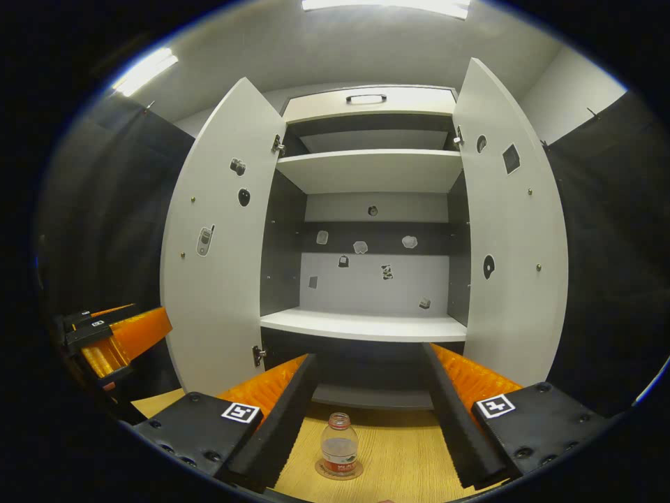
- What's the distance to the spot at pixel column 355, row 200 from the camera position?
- around 0.826 metres
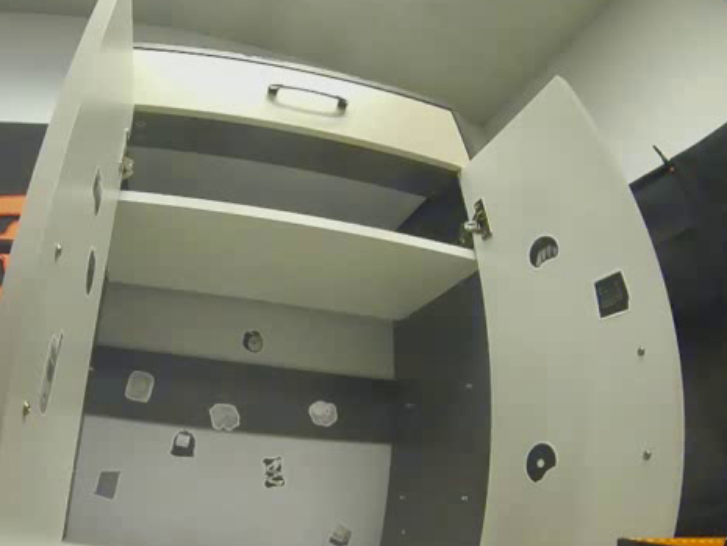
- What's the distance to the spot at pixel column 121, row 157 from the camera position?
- around 0.488 metres
